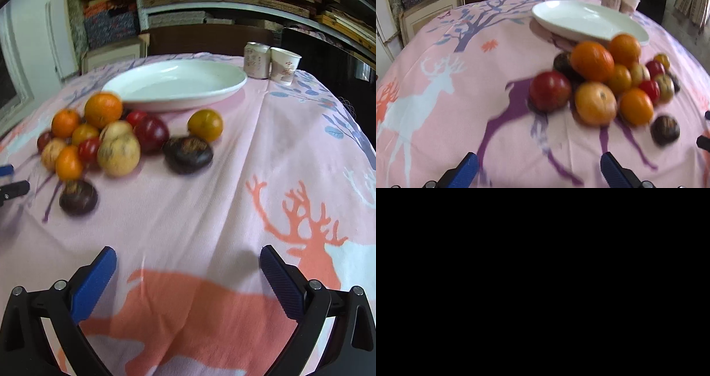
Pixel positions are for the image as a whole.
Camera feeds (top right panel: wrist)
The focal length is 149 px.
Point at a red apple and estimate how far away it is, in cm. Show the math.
Location: (550, 94)
Edges: (534, 76), (564, 106)
Size in pixels = √((564 − 534)² + (106 − 76)²) = 42 px
Actual size ≈ 3.9 cm
Depth = focal length × actual size / size in pixels = 149 × 3.9 / 42 = 13.8 cm
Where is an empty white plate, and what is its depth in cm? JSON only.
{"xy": [579, 18], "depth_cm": 29.9}
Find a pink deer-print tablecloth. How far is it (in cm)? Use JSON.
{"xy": [443, 54], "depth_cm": 22.1}
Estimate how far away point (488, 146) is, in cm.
12.9
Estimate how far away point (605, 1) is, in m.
0.34
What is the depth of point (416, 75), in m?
0.18
